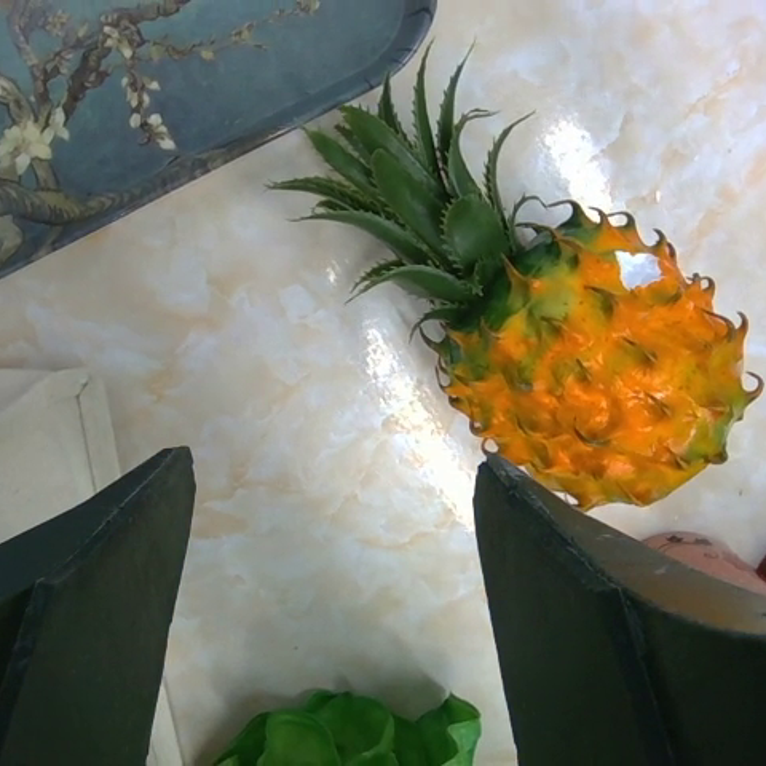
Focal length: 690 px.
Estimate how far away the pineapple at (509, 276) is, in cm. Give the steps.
Actual span ≈ 17.3 cm
Endpoints: (341, 114), (706, 466)
Apparent span = √((706 − 341)² + (466 − 114)²) = 507 px
Depth = focal length × actual span ÷ apparent span = 690 × 17.3 ÷ 507 = 23.5 cm
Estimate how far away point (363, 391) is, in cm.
32.1
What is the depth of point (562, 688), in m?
0.092
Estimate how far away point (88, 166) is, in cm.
29.2
